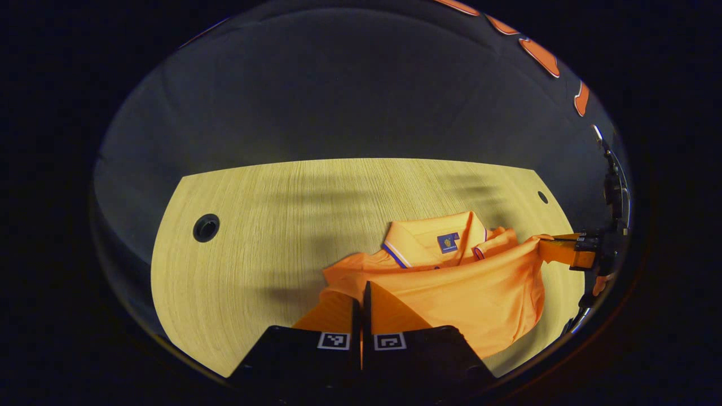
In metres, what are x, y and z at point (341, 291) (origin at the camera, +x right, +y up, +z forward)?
(-0.014, -0.073, 0.125)

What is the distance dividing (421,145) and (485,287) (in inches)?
12.03

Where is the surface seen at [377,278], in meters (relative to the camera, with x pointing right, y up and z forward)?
(0.019, -0.085, 0.177)

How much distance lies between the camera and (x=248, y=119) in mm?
207

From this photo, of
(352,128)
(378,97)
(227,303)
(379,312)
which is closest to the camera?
(379,312)

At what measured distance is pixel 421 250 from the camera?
0.234 m

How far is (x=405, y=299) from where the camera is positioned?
0.588 feet

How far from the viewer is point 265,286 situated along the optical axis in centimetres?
18.8

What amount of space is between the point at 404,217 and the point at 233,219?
27.7 cm

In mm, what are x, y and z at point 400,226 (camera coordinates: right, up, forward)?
(59, -30, 254)

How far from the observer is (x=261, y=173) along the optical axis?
12.08 inches

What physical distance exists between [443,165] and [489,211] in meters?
0.158

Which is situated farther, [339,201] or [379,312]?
[339,201]

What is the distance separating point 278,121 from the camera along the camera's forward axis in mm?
226

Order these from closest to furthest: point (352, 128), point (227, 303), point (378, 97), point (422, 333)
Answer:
1. point (422, 333)
2. point (227, 303)
3. point (378, 97)
4. point (352, 128)

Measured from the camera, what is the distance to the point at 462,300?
184 millimetres

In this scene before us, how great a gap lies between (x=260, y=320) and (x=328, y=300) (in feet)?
0.454

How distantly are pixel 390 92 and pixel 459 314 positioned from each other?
0.365 meters

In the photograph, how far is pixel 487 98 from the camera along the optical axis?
20.2 cm

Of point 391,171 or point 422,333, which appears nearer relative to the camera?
point 422,333

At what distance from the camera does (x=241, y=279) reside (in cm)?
18.6

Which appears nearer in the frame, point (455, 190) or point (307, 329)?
point (307, 329)

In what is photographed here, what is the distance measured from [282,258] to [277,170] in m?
0.193
